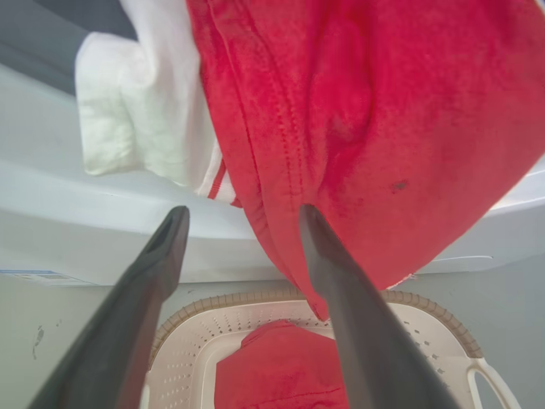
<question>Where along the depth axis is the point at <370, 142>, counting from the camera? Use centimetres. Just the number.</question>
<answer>12.3</answer>
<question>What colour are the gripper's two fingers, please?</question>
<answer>Dark grey or black</answer>
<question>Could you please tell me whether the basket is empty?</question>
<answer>No, there is some cloth in it.</answer>
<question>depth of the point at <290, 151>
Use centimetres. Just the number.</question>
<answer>11.9</answer>
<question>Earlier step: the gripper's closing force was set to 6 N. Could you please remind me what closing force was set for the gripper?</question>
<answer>6 N</answer>
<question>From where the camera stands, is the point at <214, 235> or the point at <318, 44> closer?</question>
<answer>point at <318, 44></answer>
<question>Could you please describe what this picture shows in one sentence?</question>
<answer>A gripper is positioned near red and white fabric hanging over the edge of a white appliance, above a cream basket that already holds some red cloth.</answer>
